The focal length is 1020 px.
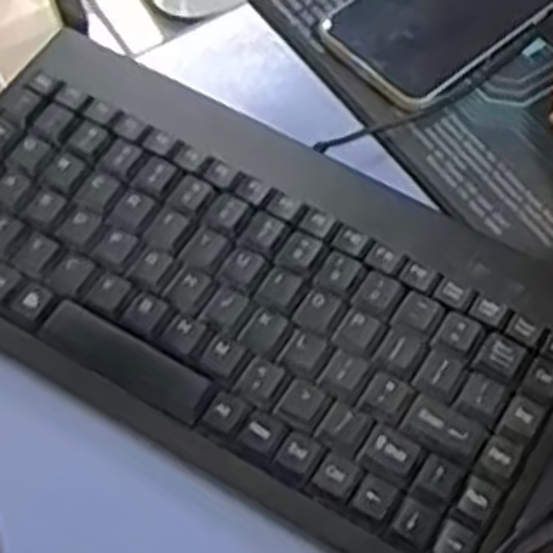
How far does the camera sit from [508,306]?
0.411 meters

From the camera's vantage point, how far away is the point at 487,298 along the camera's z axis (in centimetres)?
41.3

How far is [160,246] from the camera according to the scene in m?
0.439

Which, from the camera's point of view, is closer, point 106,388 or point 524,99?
point 106,388

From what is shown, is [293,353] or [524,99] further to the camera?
[524,99]

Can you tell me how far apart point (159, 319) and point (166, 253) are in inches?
1.20

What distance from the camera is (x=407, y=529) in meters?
0.372

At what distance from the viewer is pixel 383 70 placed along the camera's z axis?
0.504m

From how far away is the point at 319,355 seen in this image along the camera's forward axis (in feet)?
1.341

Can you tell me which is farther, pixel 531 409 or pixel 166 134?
pixel 166 134

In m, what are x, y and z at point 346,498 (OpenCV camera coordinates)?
(0.026, 0.083, 0.382)

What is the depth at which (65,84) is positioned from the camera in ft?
1.566

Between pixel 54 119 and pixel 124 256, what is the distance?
0.079 metres

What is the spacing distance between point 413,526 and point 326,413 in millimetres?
56

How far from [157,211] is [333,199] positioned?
2.97 inches

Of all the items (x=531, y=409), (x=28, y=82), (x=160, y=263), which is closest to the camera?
(x=531, y=409)

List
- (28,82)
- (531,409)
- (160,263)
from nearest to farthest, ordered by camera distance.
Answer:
(531,409), (160,263), (28,82)

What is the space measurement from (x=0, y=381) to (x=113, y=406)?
0.051 meters

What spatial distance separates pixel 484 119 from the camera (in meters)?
0.490

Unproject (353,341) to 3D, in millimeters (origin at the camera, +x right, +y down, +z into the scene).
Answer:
(31, 26, 410)

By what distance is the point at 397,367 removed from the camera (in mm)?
403

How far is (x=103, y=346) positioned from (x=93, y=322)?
0.012 m

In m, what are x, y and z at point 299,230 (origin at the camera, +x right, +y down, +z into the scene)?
(0.010, -0.020, 0.435)
